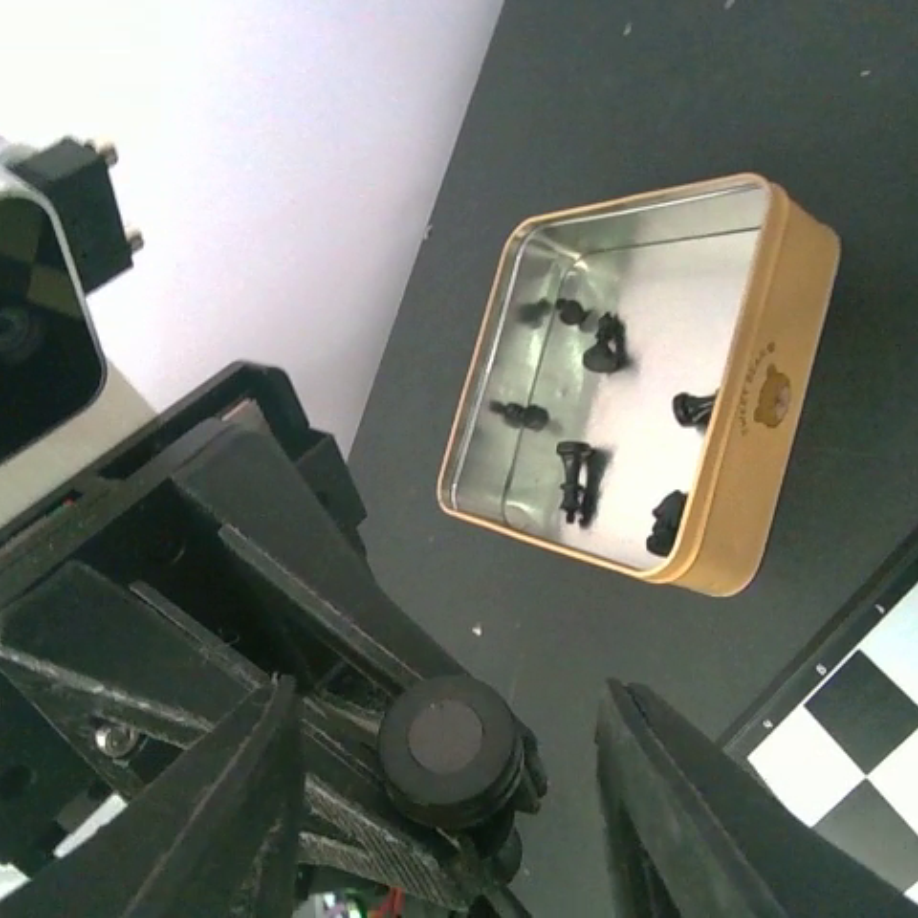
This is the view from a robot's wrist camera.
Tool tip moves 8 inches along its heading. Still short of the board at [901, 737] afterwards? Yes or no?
no

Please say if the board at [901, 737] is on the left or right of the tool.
right

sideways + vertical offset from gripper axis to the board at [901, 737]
6.3 inches to the right, then 5.0 inches down

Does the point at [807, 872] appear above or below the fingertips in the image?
below

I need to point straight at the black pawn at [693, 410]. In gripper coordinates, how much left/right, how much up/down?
4.9 inches to the right, then 2.7 inches down

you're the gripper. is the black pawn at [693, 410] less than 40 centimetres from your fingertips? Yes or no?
yes

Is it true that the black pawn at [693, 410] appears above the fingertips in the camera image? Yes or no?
yes

